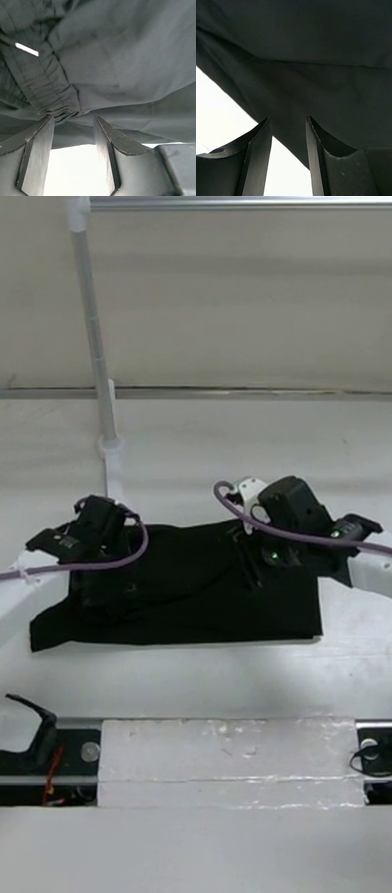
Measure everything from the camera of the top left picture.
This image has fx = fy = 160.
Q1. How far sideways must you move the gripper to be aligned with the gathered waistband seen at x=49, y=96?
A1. 2.3 cm left

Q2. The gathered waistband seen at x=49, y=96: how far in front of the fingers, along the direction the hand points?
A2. 2.1 cm

